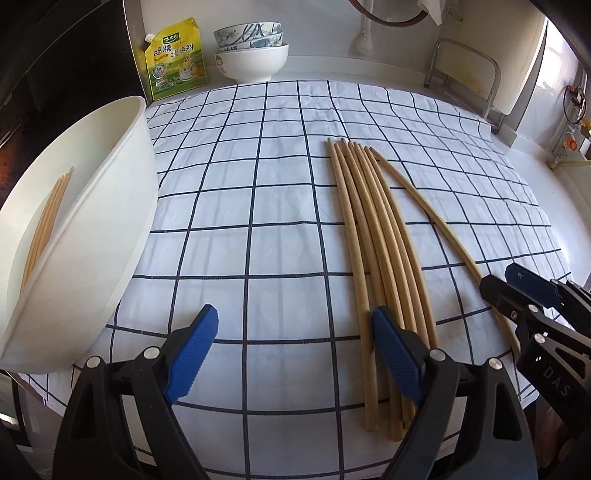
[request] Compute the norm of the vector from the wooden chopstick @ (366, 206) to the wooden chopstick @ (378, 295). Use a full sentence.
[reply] In the real scene, the wooden chopstick @ (366, 206) and the wooden chopstick @ (378, 295) are separated by 0.067 meters, point to point.
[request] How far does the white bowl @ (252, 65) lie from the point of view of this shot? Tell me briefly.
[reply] The depth of the white bowl @ (252, 65) is 0.280 meters.
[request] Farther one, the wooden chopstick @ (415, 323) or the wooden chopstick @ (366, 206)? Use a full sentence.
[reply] Between the wooden chopstick @ (415, 323) and the wooden chopstick @ (366, 206), the object deeper in the scene is the wooden chopstick @ (366, 206).
